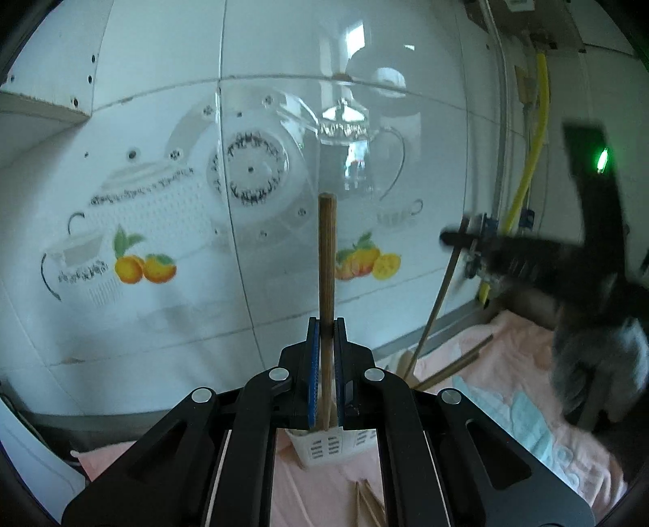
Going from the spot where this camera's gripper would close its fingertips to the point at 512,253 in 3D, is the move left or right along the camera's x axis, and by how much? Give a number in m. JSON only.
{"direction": "right", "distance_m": 0.101}

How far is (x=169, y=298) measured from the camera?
207mm

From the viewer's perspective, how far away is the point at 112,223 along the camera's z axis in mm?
158

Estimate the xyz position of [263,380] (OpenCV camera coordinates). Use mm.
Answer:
(-20, 37, 72)

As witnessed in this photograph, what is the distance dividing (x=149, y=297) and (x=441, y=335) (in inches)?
17.46

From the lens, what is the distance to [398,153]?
0.843 feet

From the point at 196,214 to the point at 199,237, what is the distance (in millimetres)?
21

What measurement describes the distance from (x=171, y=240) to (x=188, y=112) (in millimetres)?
112

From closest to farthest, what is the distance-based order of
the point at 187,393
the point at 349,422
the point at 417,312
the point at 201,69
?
the point at 349,422 → the point at 201,69 → the point at 187,393 → the point at 417,312

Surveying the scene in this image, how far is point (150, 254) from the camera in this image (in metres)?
0.185

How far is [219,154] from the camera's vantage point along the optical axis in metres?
0.183

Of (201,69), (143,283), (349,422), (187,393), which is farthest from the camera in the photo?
(187,393)

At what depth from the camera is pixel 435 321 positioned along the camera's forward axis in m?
0.414

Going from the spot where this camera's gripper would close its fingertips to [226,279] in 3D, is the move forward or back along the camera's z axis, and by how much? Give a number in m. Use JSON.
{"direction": "forward", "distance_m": 0.098}

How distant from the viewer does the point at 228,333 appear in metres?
0.250

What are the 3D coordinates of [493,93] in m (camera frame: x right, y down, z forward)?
(0.291, -0.297, 0.286)

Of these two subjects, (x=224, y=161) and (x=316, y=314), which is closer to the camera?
(x=224, y=161)

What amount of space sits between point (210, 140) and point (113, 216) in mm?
110

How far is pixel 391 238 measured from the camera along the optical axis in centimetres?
29.7

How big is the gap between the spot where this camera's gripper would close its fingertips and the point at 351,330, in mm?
210

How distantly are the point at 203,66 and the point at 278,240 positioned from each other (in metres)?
0.182

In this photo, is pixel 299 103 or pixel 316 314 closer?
pixel 299 103

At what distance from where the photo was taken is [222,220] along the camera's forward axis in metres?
0.206

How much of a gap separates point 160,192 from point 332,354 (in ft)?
0.607

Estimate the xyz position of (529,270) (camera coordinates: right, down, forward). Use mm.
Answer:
(104, 4, 98)

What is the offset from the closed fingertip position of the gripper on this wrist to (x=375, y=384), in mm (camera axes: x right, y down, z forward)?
(16, 4, -59)

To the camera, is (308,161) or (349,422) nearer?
(349,422)
